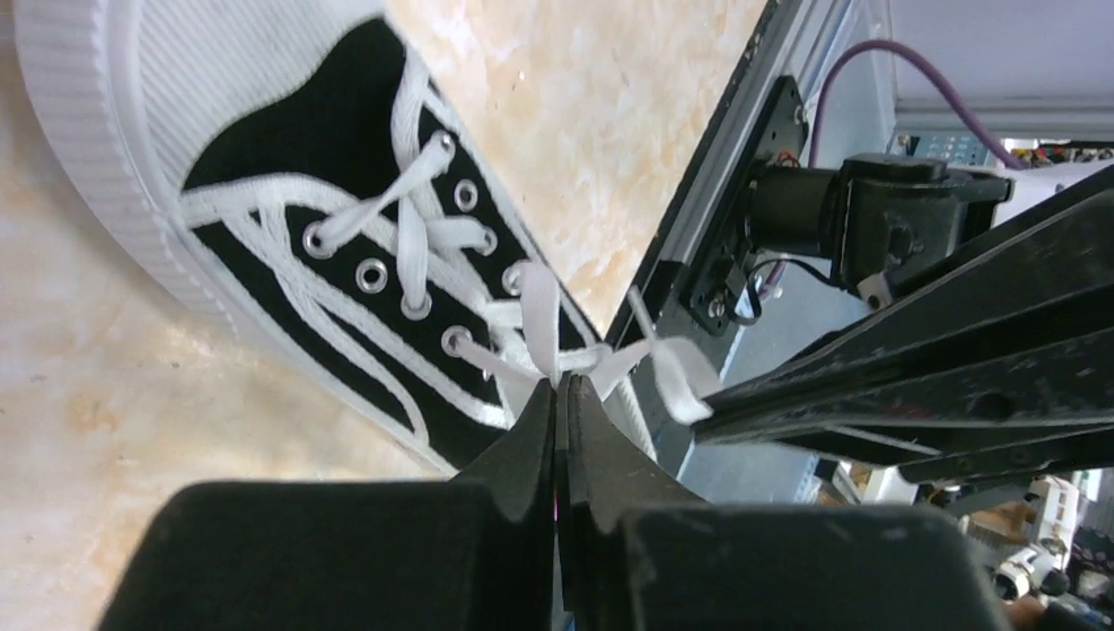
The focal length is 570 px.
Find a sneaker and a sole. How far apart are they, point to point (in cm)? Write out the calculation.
Sneaker: at (268, 157), depth ≈ 13.9 cm
Sole: at (75, 33), depth ≈ 11.4 cm
Offset in the image plane ≈ 3.2 cm
Depth offset = 13.9 - 11.4 = 2.5 cm
Total distance = √(offset in the image plane² + depth offset²) = √(3.2² + 2.5²) = 4.1 cm
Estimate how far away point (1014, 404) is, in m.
0.144
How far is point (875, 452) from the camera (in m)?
0.197
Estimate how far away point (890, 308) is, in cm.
16.7
